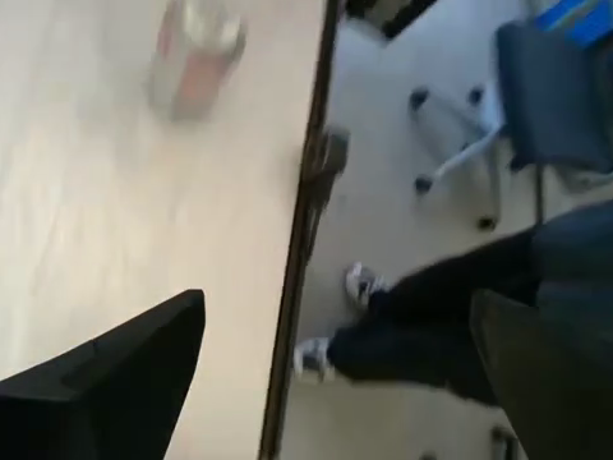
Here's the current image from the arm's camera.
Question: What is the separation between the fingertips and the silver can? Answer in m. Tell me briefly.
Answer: 0.274 metres in a straight line.

